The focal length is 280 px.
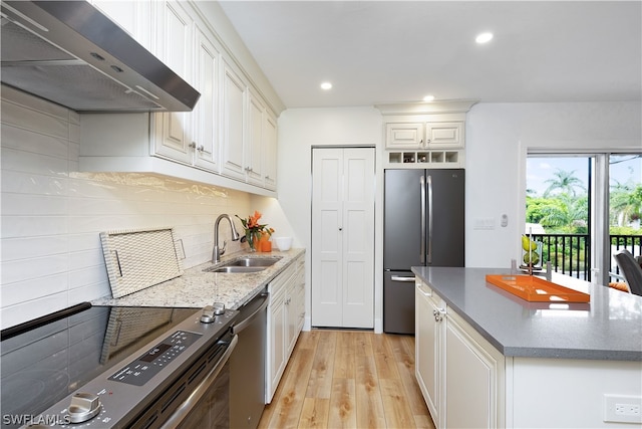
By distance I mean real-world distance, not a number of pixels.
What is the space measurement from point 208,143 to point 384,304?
2525mm

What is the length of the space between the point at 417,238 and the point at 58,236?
115 inches

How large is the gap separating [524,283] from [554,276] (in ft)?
1.67

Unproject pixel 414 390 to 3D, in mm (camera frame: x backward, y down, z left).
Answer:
(-2146, 1336, -714)

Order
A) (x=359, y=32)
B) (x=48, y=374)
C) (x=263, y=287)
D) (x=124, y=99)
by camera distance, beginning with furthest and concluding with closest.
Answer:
(x=359, y=32) > (x=263, y=287) > (x=124, y=99) > (x=48, y=374)

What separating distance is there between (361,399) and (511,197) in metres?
2.71

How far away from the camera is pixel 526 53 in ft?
7.31

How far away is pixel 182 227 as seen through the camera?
1.98 metres

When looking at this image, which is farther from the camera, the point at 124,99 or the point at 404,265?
the point at 404,265

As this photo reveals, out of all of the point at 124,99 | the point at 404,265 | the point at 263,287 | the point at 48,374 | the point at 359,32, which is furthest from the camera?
the point at 404,265

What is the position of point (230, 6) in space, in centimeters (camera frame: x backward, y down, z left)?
(-172, -127, 55)

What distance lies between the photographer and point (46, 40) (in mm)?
662

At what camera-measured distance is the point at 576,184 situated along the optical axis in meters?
3.39

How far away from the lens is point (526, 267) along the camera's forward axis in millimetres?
2086

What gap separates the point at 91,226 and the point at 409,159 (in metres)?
3.09

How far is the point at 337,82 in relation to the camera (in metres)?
2.73

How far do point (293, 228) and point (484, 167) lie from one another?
2.33m

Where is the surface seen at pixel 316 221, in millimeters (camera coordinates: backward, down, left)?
(-3379, 84, 54)

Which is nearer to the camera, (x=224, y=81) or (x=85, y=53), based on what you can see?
(x=85, y=53)

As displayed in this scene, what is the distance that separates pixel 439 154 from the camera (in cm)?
337

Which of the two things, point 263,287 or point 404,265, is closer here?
point 263,287

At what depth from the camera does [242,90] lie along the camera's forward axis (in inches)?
86.6

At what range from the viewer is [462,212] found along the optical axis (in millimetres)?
3096
